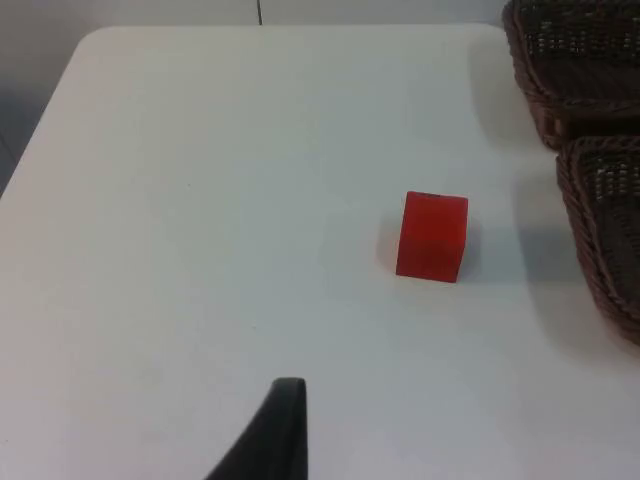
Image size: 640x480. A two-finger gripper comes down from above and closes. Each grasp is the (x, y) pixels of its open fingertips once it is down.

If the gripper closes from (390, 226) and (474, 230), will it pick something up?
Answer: Yes

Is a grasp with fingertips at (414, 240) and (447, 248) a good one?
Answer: No

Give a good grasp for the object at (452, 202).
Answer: [[387, 236], [475, 248]]

